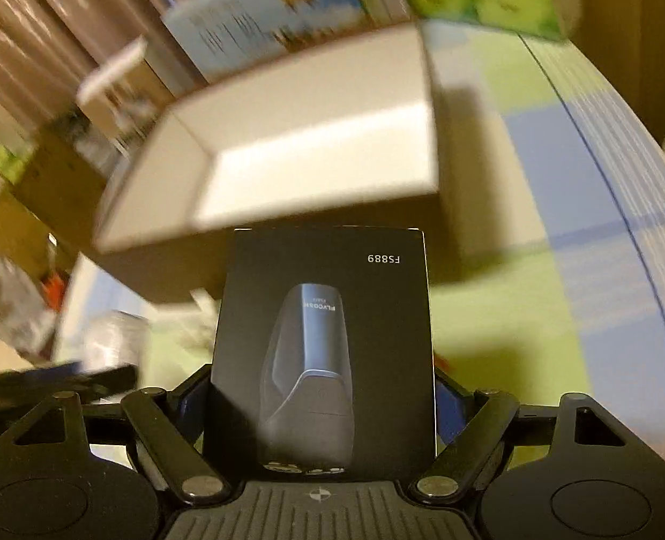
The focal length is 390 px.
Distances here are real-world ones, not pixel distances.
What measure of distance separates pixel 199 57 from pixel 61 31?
1.181 metres

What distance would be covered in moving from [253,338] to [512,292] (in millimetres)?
228

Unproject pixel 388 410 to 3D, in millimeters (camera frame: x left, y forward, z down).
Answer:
(-17, 115, 43)

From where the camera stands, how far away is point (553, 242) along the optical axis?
29.1 cm

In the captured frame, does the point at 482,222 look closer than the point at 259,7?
Yes

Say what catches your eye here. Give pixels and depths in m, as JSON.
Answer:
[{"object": "brown open box", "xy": [299, 162], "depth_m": 0.464}]

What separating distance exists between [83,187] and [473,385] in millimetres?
1433

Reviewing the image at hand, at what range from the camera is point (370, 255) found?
5.59 inches

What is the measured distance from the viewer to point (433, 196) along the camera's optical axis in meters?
0.220

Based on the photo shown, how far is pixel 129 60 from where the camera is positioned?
0.466m

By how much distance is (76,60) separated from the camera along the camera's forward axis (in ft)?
3.852

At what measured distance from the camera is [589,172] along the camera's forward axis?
0.305 metres

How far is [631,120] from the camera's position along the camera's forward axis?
1.009ft

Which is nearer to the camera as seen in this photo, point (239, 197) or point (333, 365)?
point (333, 365)

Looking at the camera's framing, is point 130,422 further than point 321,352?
No

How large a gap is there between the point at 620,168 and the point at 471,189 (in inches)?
5.98

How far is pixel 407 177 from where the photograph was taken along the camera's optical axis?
0.386 m

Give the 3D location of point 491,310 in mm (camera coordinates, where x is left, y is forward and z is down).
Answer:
(-121, 287, 31)
